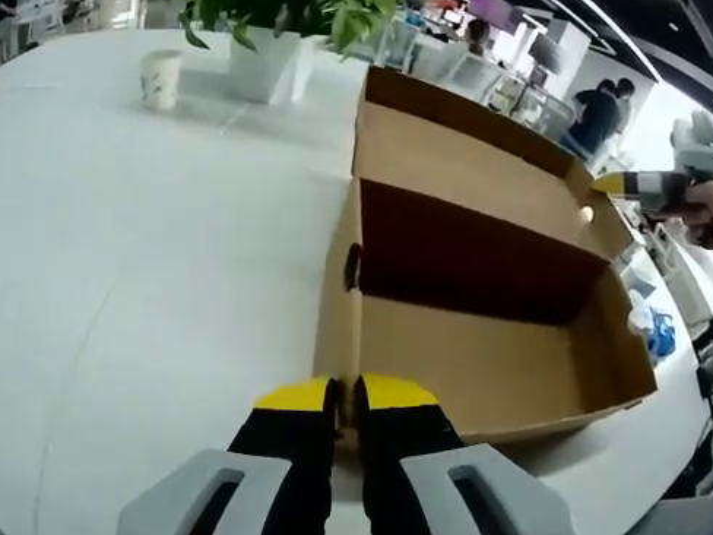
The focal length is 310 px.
Please report the distance between the lens and the brown cardboard shoe box at <503, 357>.
about 0.242 meters
Measure how far the brown cardboard shoe box at <503, 357> and the surface at <494, 272> are from each other.
about 0.075 meters
How far from the camera would you say the paper cup at <161, 79> is?
about 0.303 meters
Which lies at a shorter distance from the camera: the surface at <561, 107> or the surface at <494, 272>?
the surface at <494, 272>
Please report the distance between the lens and the surface at <238, 472>.
about 0.057 meters
